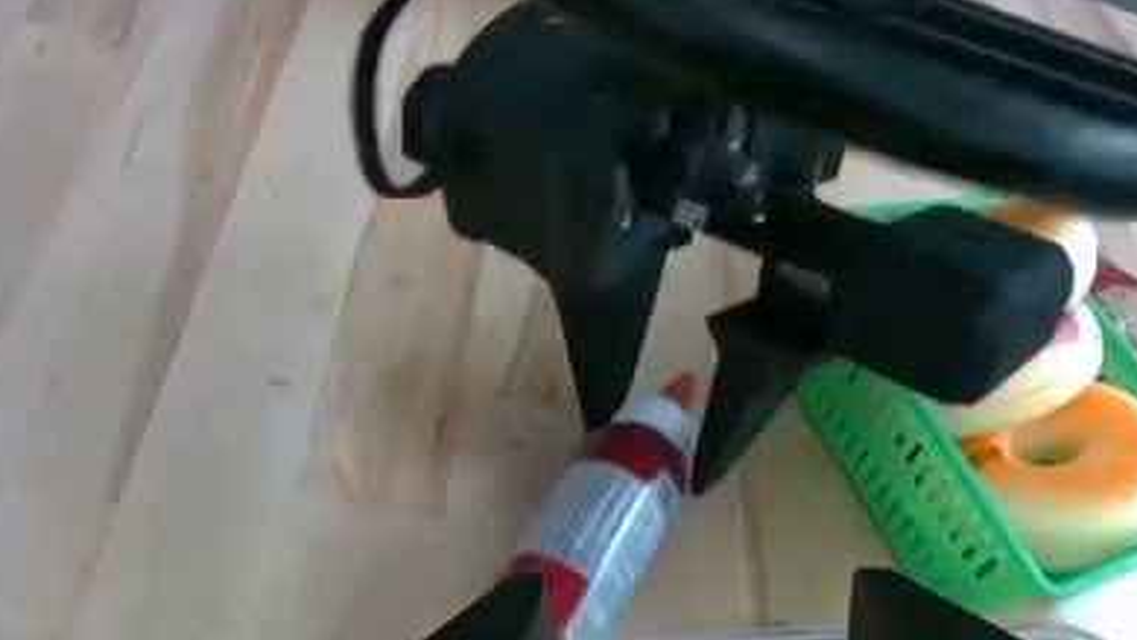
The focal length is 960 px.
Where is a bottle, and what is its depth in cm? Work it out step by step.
Position in the image: (591, 542)
Edge pixels: (564, 470), (663, 532)
Apparent size = √((663 - 564)² + (532 - 470)²) = 117 px
True size ≈ 3.3 cm
Distance from the camera = focal length × true size / apparent size = 960 × 3.3 / 117 = 27.1 cm
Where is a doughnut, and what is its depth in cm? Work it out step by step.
Position in the image: (1080, 471)
Edge pixels: (1053, 412), (1118, 550)
Apparent size = √((1118 - 1053)² + (550 - 412)²) = 153 px
True size ≈ 5.0 cm
Distance from the camera = focal length × true size / apparent size = 960 × 5.0 / 153 = 31.4 cm
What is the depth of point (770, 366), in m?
0.246
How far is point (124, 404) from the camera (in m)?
0.273
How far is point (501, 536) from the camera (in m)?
0.288
